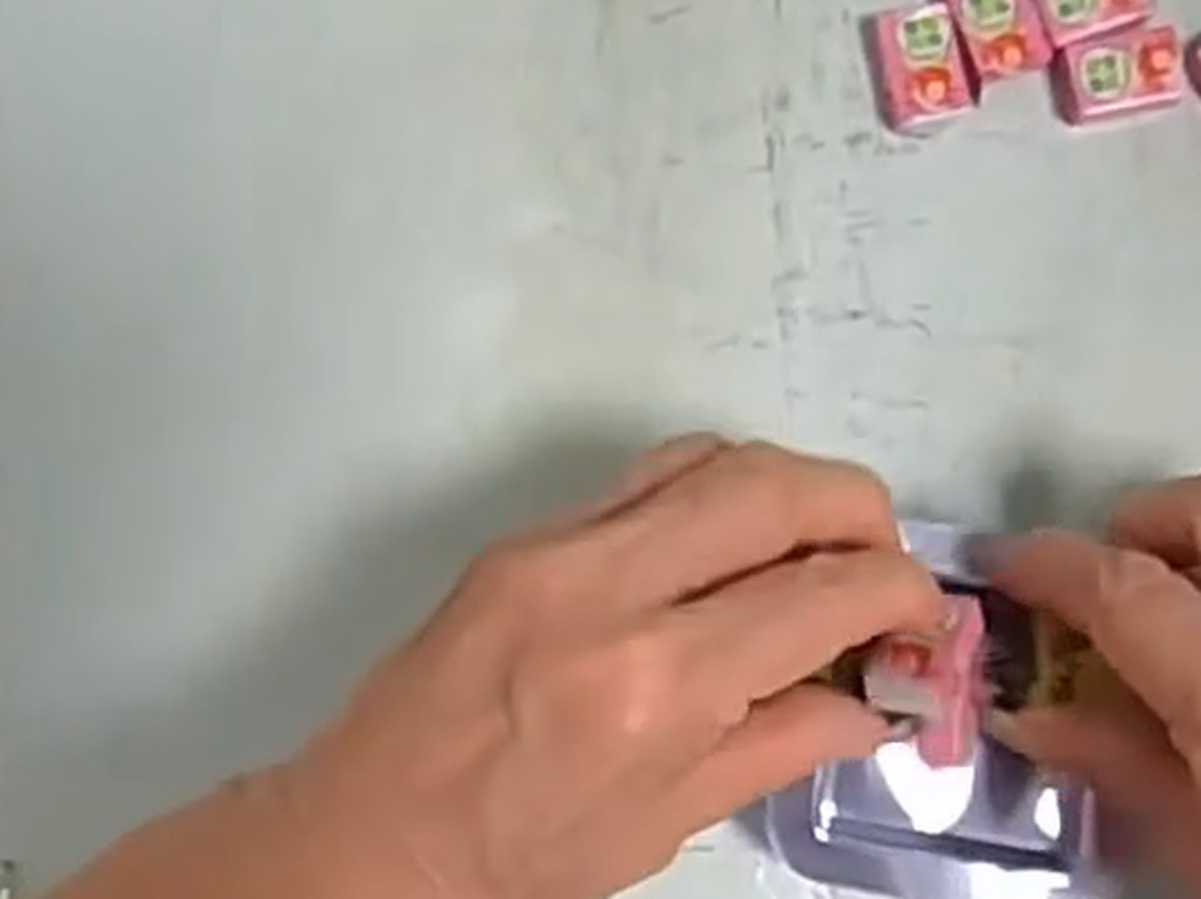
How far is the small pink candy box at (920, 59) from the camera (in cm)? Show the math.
Opposite edges: (900, 8), (928, 127)
Actual span ≈ 2.7 cm
Span in the image = √((928 − 900)² + (127 − 8)²) = 122 px
Focal length ≈ 1510 px
Depth = focal length × actual span ÷ span in the image = 1510 × 2.7 ÷ 122 = 33.4 cm
